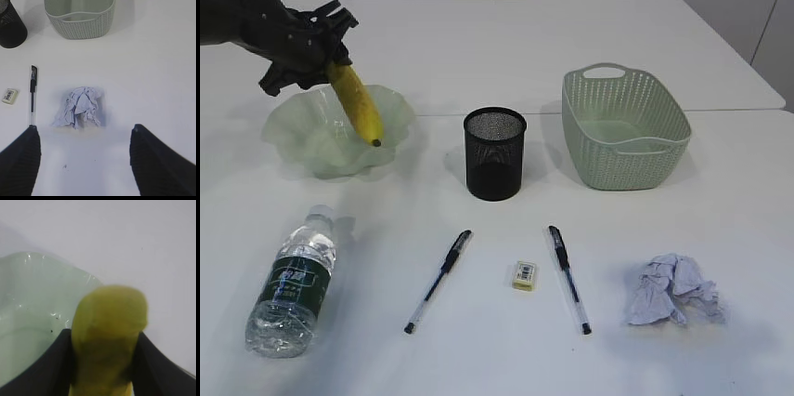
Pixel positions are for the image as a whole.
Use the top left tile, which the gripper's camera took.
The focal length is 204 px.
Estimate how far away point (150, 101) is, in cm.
40.8
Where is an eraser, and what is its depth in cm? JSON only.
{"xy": [10, 96], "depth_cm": 44.8}
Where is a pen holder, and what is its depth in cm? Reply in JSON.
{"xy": [1, 21], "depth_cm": 43.9}
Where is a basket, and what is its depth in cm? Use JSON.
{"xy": [80, 16], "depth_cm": 41.1}
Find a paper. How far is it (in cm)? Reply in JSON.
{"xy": [79, 106], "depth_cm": 38.6}
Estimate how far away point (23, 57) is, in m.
0.500
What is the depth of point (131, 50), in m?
0.462
